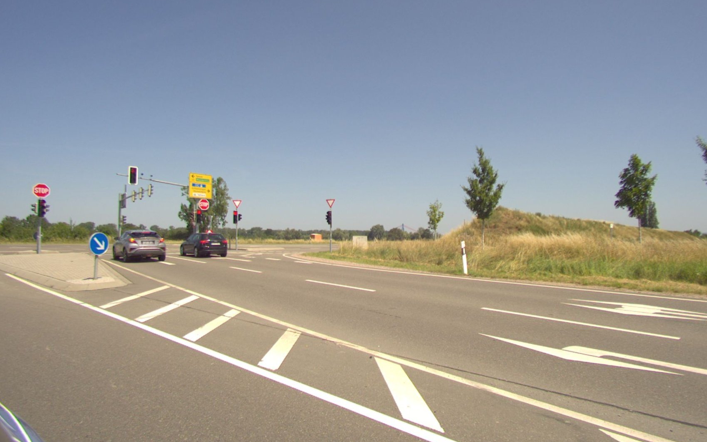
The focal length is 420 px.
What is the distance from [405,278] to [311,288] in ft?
11.7

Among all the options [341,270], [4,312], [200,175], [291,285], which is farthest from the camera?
[200,175]

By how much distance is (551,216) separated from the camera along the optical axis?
67.5m

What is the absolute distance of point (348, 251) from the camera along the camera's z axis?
28.0 meters

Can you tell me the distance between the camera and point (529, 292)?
9701 mm

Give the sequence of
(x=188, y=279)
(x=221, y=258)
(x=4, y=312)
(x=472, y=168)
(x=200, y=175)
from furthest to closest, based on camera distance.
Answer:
1. (x=200, y=175)
2. (x=221, y=258)
3. (x=472, y=168)
4. (x=188, y=279)
5. (x=4, y=312)

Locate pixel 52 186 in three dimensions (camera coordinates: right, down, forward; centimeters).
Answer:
(-2025, -223, 2810)

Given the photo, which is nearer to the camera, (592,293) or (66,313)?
(66,313)

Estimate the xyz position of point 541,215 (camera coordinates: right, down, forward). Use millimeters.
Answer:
(27197, -678, 60362)

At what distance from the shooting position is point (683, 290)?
31.9 feet

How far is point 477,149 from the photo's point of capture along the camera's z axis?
22.0 metres

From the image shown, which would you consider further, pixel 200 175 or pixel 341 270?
pixel 200 175

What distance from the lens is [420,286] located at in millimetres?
11072

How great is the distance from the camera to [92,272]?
45.6ft

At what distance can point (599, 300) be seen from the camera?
8.48m

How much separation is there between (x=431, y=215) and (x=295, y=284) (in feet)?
107

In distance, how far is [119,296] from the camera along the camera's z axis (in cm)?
948

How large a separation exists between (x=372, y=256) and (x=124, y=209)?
39859 mm

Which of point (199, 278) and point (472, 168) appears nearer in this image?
point (199, 278)

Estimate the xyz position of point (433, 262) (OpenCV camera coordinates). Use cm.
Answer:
(370, 185, 1921)

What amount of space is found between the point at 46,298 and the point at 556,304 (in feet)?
36.2

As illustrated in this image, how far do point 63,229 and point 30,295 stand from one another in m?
47.7

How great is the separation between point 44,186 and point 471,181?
89.4 feet
